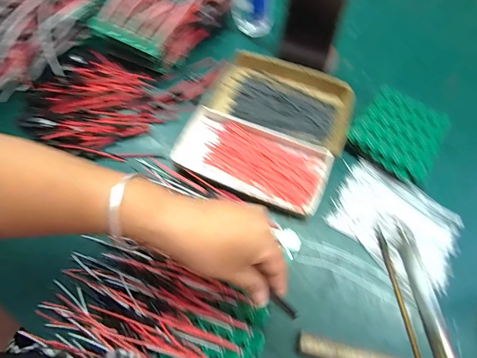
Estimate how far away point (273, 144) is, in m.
0.409
